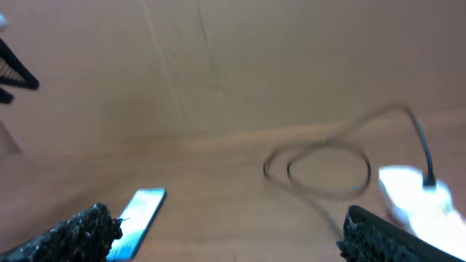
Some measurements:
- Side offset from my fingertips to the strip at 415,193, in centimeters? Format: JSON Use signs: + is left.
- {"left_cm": -24.3}
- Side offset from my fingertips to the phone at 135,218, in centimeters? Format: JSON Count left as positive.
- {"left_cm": 18.7}
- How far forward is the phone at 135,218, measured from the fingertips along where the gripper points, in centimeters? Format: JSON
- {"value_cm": 26.8}
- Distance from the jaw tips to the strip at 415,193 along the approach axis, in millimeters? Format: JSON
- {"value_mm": 177}
